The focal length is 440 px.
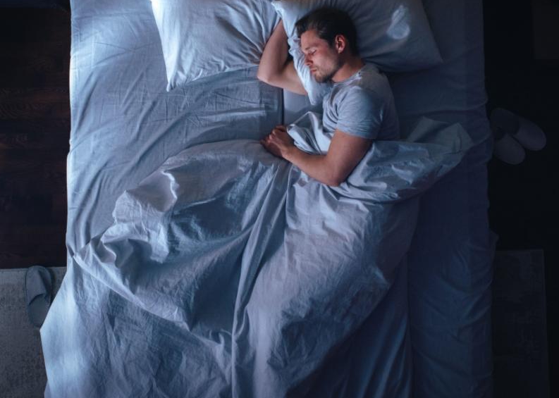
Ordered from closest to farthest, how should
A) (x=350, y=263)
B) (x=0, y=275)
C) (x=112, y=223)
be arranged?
(x=350, y=263) < (x=112, y=223) < (x=0, y=275)

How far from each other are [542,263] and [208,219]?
1.56 meters

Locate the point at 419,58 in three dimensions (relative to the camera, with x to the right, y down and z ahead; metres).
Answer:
(0.52, -0.52, 1.61)

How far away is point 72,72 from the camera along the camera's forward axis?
170cm

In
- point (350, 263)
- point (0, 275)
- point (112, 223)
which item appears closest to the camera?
point (350, 263)

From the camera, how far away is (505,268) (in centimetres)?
198

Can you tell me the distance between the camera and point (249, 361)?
1347mm

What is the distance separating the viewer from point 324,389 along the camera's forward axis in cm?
138

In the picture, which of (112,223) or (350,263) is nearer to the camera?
(350,263)

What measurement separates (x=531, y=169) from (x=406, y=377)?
4.22 ft

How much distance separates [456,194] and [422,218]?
0.16 meters

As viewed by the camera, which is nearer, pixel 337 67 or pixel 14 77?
pixel 337 67

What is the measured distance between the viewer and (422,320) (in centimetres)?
156

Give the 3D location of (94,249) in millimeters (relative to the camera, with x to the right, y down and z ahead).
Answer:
(-589, 161, 1430)

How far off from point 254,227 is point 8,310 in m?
1.31

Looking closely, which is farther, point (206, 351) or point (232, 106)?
point (232, 106)

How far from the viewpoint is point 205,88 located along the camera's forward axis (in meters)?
1.68

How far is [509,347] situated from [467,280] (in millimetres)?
559

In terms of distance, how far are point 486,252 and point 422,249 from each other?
0.26 metres

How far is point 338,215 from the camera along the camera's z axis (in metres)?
1.41

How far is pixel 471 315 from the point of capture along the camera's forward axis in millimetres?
1576

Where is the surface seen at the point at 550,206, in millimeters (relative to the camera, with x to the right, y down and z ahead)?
(1321, 37, 2127)

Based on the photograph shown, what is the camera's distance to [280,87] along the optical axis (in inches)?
66.3
